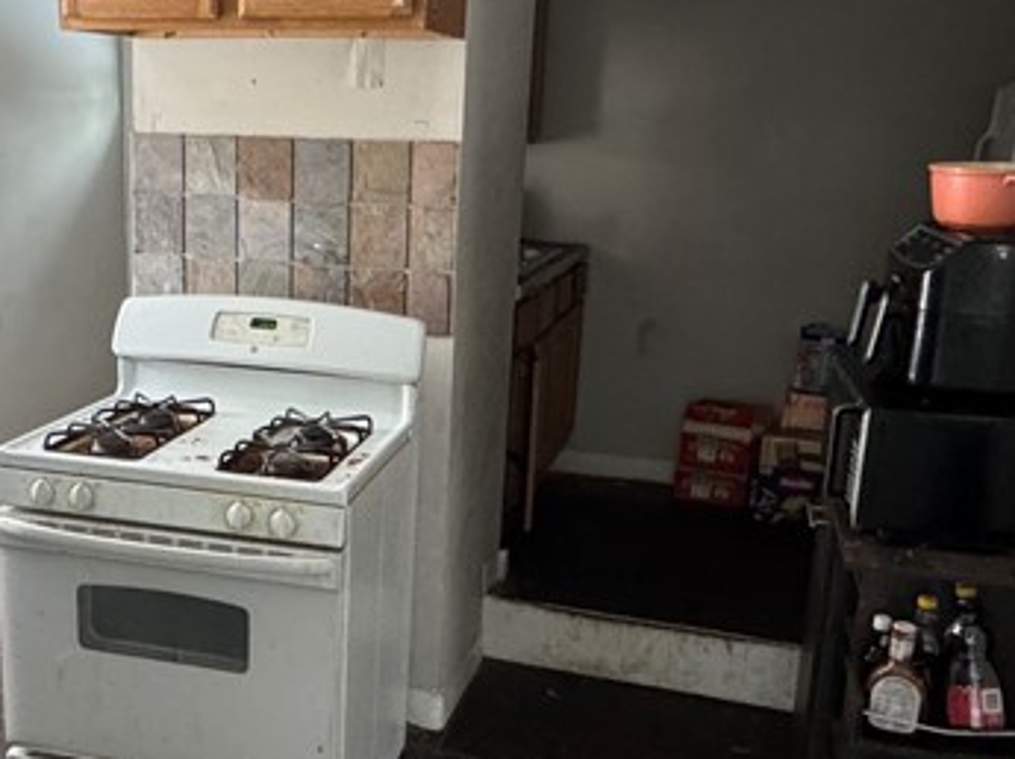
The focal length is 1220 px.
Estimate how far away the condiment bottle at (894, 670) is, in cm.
247.7
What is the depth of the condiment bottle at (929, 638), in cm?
258.0
